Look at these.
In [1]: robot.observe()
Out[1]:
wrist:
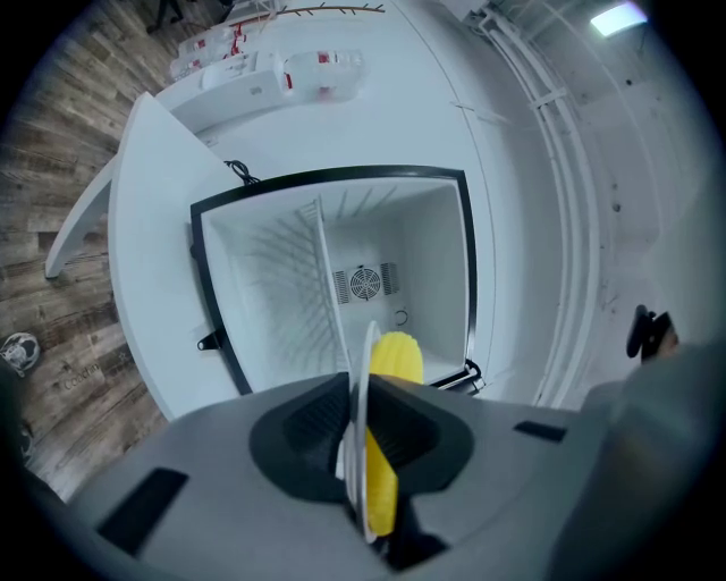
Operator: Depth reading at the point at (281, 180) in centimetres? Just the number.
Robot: 20.0
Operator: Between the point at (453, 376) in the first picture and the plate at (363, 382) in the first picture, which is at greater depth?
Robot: point at (453, 376) in the first picture
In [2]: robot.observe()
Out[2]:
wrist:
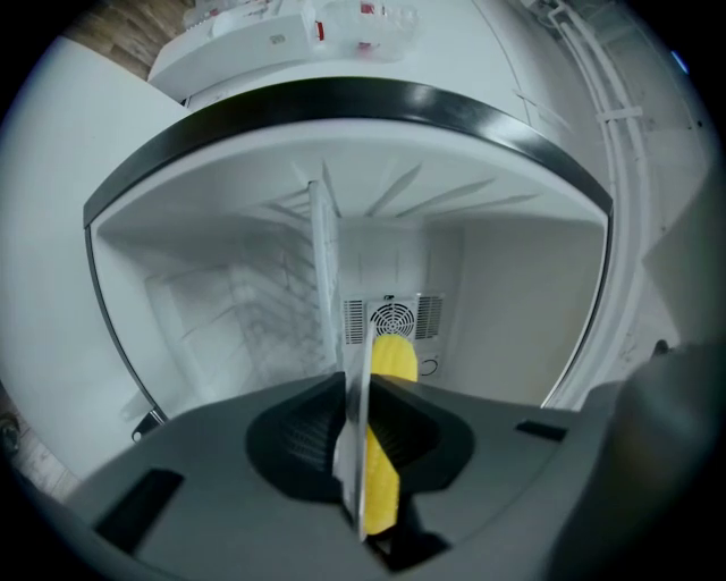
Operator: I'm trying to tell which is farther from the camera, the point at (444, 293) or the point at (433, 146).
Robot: point at (444, 293)
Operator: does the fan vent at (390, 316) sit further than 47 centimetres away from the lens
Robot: no
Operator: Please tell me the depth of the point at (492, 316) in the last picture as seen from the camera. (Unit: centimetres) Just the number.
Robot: 21.5
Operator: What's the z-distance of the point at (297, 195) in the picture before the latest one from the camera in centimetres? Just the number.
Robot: 21.6
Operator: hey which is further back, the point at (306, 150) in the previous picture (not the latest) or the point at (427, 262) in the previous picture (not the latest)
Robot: point at (306, 150) in the previous picture (not the latest)
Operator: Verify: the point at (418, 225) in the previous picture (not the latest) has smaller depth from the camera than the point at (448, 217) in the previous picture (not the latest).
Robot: no
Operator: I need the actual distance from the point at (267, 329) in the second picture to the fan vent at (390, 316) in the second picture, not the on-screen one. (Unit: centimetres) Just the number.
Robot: 22.3
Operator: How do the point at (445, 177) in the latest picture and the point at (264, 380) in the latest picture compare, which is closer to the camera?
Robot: point at (445, 177) in the latest picture
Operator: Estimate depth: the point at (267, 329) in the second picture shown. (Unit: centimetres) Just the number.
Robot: 28.3
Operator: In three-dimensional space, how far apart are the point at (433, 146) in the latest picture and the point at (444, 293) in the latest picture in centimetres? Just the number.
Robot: 27.7
